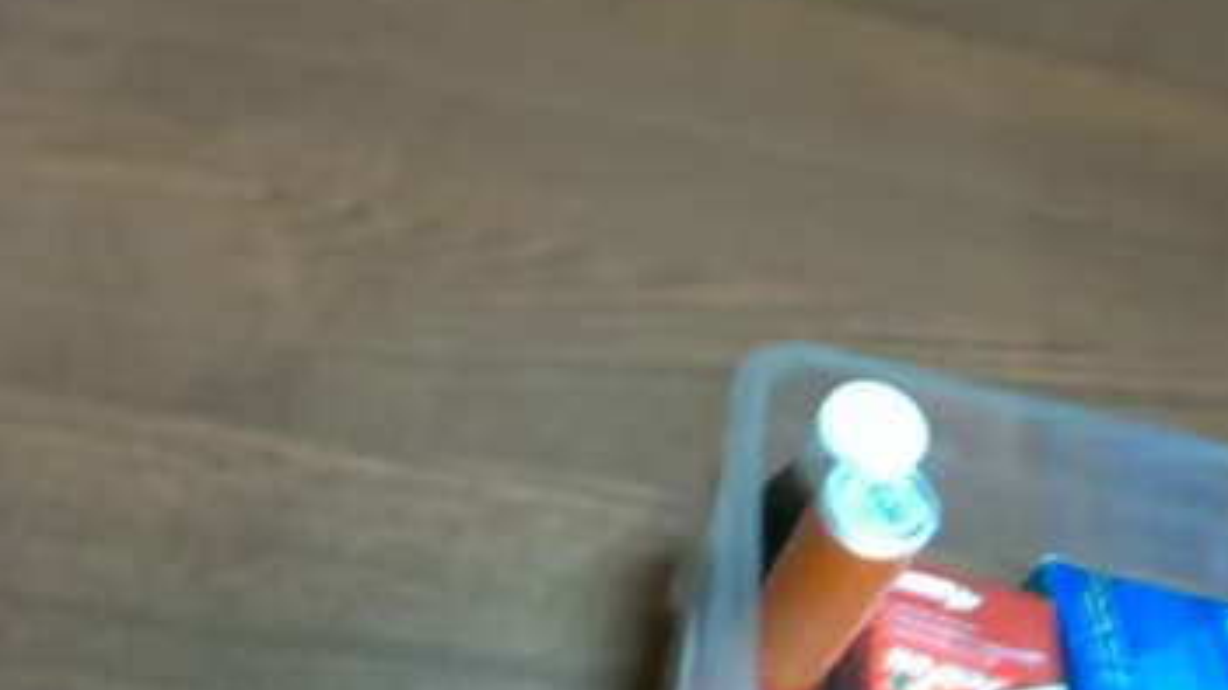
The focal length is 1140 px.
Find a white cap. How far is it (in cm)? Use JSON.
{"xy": [872, 432], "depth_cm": 30.5}
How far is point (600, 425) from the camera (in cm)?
43.2
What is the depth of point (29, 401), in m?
0.379
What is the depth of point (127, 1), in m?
0.516
